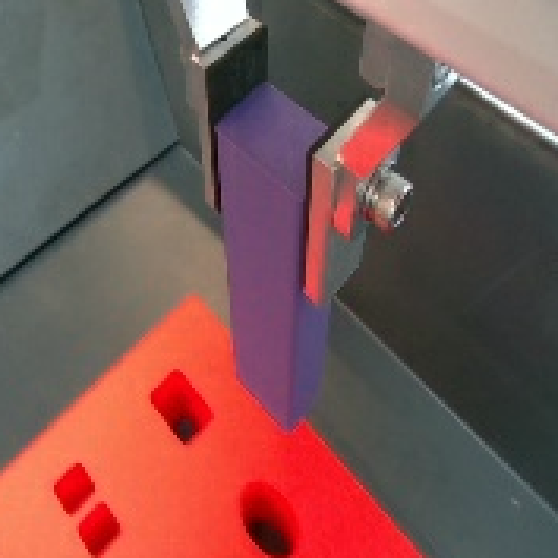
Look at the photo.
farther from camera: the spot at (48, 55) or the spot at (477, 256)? spot at (48, 55)
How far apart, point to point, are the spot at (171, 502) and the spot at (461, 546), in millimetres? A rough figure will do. 187
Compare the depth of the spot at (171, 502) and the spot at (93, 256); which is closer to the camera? spot at (171, 502)
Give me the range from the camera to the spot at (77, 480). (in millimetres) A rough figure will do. 276
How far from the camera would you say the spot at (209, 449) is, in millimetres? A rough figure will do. 281
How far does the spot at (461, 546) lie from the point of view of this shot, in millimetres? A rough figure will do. 312
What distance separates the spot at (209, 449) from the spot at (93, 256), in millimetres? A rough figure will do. 193
